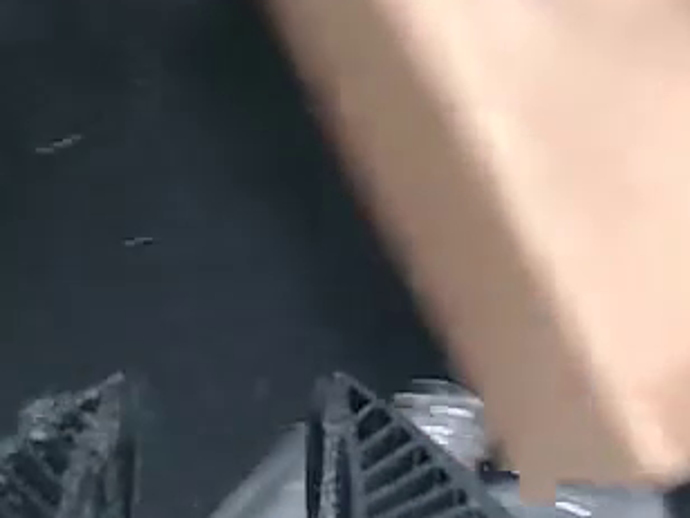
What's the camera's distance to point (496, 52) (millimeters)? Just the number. 279
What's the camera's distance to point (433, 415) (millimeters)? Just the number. 245
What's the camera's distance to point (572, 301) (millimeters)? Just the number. 207
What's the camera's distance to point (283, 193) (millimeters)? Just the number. 246
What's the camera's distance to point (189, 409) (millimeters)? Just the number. 227
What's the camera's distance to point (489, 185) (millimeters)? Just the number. 210
